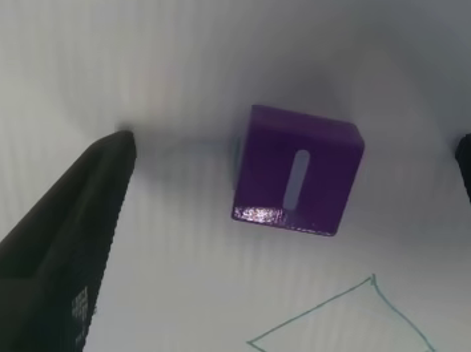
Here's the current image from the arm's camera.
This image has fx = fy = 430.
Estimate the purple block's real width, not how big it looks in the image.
2.9 cm

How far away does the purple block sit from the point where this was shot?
10.6 cm

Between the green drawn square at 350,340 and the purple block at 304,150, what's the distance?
8.6 cm

